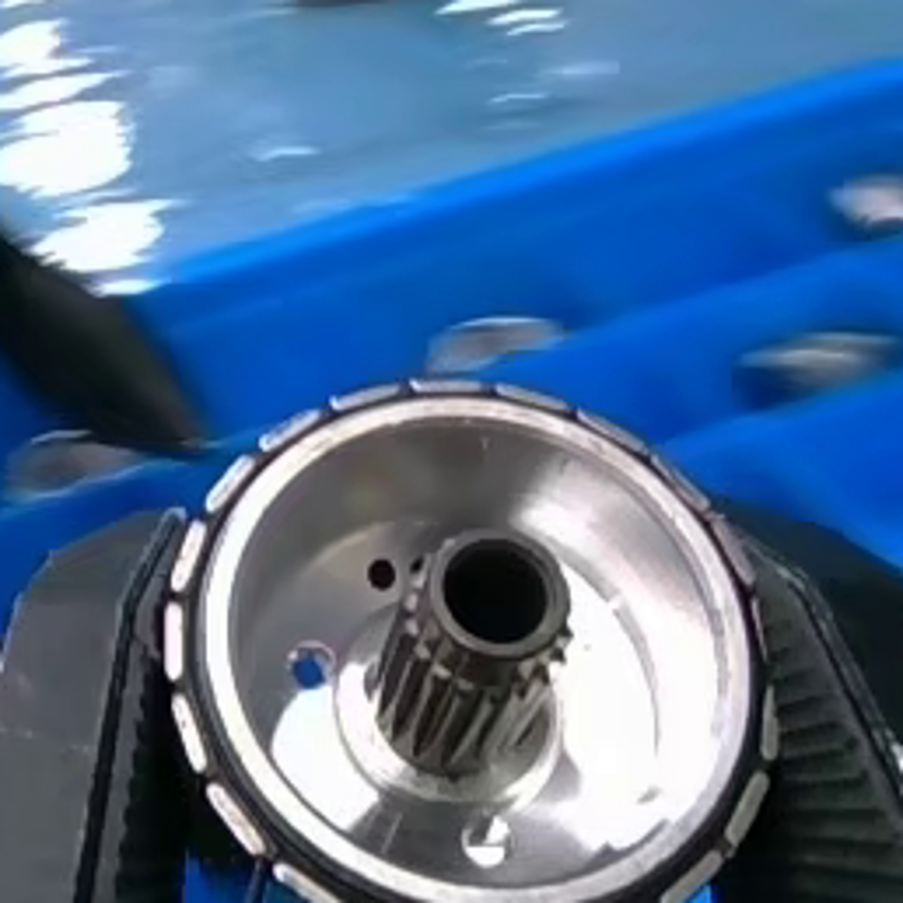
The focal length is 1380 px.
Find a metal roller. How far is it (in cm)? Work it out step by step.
Location: (460, 638)
Opposite edges: (182, 744), (755, 648)
Size in the image = sqrt((755 - 182)^2 + (744 - 648)^2) = 581 px
Actual size ≈ 3.2 cm
Distance from the camera = focal length * actual size / size in the image = 1380 * 3.2 / 581 = 7.6 cm
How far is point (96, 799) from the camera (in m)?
0.067
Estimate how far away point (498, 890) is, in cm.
7.2
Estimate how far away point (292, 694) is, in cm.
8.0
